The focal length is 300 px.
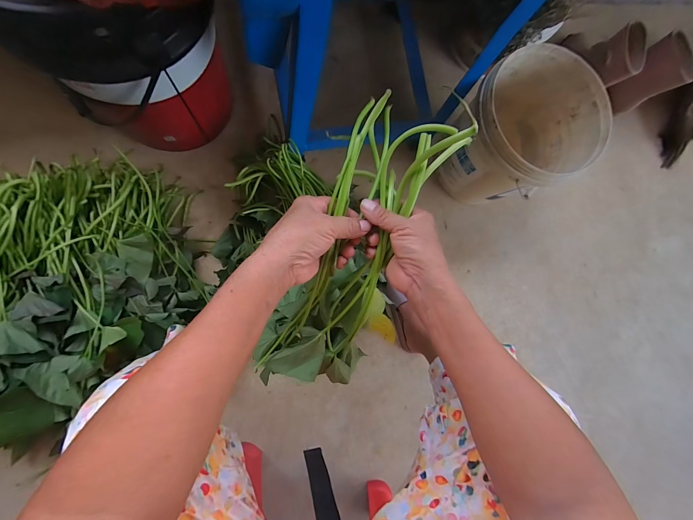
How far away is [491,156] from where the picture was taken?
1.895 ft

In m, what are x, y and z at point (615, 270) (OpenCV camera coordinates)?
(0.767, 0.029, 0.849)

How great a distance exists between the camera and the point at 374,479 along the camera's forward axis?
70.1cm

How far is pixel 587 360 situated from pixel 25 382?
3.927 ft

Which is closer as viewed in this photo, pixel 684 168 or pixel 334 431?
pixel 334 431

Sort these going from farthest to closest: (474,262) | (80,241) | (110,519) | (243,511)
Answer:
(474,262) → (80,241) → (243,511) → (110,519)

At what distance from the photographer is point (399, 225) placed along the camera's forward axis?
0.953ft

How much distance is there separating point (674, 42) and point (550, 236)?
501mm

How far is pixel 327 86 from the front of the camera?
78.1 cm

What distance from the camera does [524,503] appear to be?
23.7cm

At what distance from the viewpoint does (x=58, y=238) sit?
1.730ft

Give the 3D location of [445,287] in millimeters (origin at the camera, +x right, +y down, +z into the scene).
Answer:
(91, 25, 274)

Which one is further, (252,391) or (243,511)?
(252,391)

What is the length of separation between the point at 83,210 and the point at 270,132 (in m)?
0.40

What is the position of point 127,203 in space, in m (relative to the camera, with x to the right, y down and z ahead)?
(-0.437, -0.113, 0.595)

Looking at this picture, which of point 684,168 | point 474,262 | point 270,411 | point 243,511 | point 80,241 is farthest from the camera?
point 684,168

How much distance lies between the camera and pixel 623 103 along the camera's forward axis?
2.724 ft

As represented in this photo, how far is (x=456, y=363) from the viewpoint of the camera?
0.902 ft

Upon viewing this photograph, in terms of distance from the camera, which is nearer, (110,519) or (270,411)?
(110,519)

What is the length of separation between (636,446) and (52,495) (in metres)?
1.19

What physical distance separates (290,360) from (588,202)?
934 millimetres

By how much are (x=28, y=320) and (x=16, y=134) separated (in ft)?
1.41

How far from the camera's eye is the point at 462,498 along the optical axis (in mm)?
311
